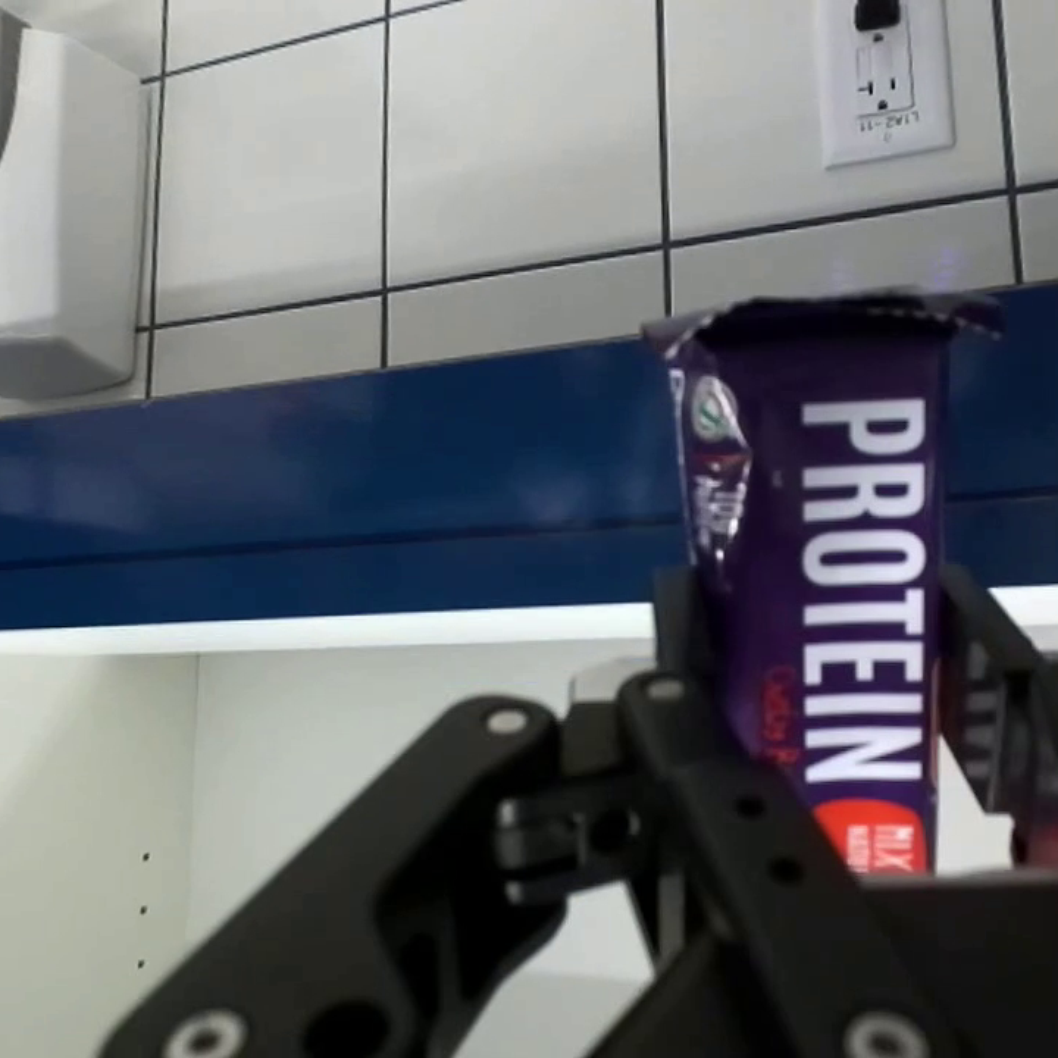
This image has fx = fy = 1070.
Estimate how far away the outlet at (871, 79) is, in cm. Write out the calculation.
Actual size ≈ 7.4 cm
Endpoints: (818, 84), (949, 74)
Size in pixels = √((949 - 818)² + (84 - 74)²) = 131 px
Distance = focal length · actual size / size in pixels = 1070 · 7.4 / 131 = 60.4 cm
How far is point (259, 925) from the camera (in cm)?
8.8
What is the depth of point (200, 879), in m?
0.689
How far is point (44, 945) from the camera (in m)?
0.597
